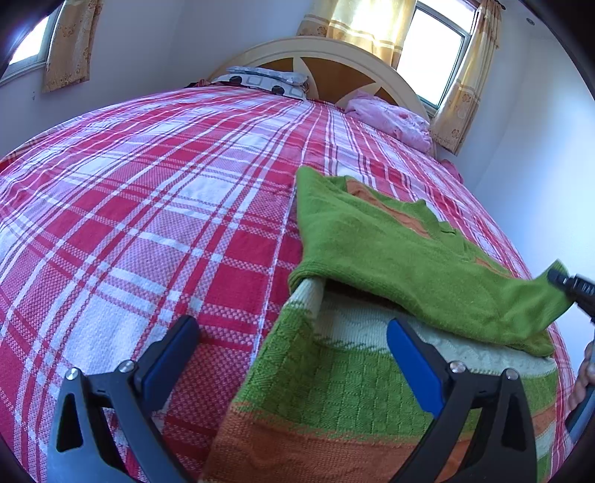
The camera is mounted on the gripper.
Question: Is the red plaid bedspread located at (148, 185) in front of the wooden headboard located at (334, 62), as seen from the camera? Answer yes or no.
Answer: Yes.

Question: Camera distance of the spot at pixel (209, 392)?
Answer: 82 mm.

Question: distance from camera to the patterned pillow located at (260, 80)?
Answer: 1093 mm.

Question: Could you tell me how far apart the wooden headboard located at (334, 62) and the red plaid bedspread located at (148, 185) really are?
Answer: 1706 mm.

